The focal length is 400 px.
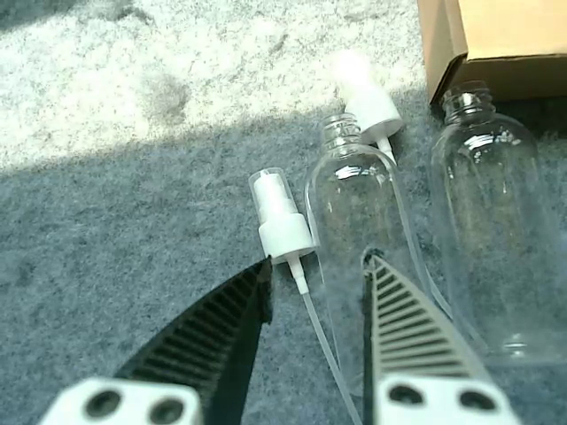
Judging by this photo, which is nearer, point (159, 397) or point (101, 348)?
point (159, 397)

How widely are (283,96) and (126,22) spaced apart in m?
0.103

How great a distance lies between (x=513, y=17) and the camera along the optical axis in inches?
6.69

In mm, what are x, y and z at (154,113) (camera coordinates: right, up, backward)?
(-69, 53, -214)

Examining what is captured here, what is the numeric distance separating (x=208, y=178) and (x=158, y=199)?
1.11 inches

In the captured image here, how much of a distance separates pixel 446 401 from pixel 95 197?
193 millimetres

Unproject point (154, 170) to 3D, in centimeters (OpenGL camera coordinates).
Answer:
(-6.7, 2.2, -20.8)

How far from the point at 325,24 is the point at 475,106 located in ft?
0.296

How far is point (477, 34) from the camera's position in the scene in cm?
16.4

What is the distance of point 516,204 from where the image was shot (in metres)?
0.179

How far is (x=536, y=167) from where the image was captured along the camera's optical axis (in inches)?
7.10

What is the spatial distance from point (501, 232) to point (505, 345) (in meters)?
0.048

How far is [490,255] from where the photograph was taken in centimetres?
17.7

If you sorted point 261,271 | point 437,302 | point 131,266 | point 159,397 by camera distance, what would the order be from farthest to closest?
point 131,266
point 437,302
point 261,271
point 159,397

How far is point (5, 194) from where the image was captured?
21.8 centimetres

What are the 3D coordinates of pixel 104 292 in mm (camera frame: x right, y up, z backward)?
(-89, -40, -200)

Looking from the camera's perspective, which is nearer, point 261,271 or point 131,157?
point 261,271

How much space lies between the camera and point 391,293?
4.35 inches

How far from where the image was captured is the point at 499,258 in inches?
6.93

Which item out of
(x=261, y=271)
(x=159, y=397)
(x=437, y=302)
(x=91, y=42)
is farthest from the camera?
(x=91, y=42)

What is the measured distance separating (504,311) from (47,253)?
22.1cm

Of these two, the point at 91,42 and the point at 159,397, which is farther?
the point at 91,42

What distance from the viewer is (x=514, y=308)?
0.564 feet
